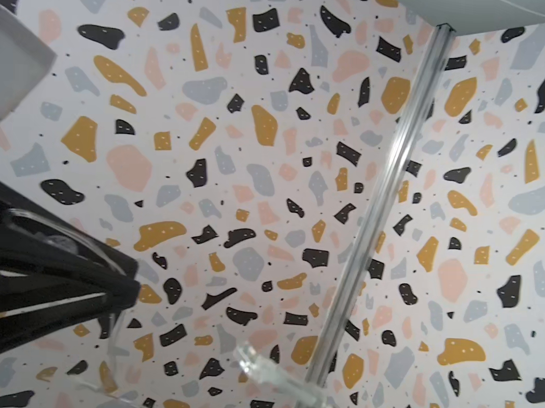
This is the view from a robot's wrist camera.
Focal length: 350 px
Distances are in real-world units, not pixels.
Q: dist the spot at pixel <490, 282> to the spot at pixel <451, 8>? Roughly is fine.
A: 41 cm
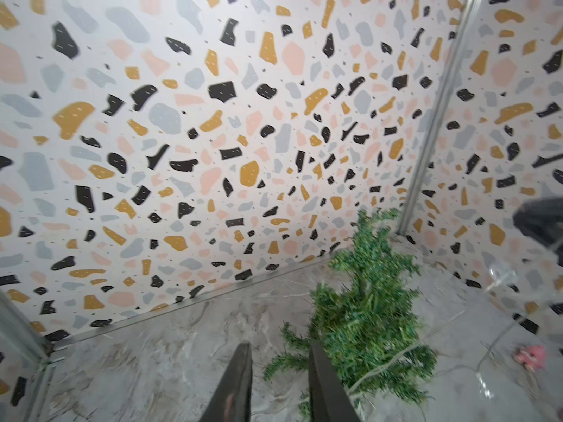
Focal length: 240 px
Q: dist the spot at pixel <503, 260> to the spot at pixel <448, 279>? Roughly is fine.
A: 15 cm
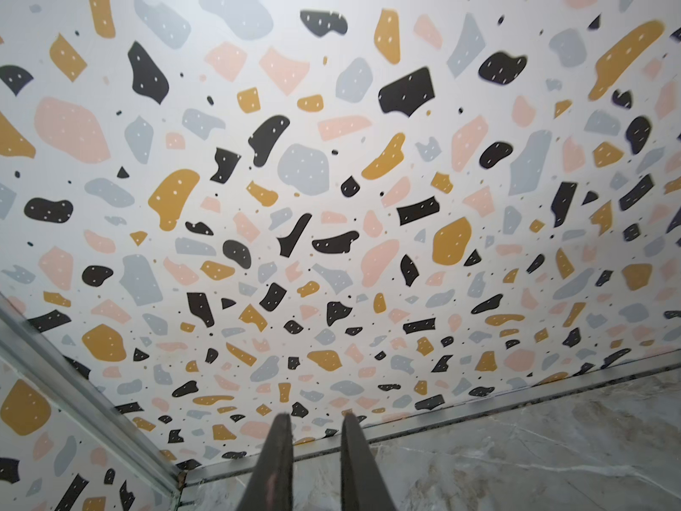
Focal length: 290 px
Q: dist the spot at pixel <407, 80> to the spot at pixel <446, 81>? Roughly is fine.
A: 4 cm
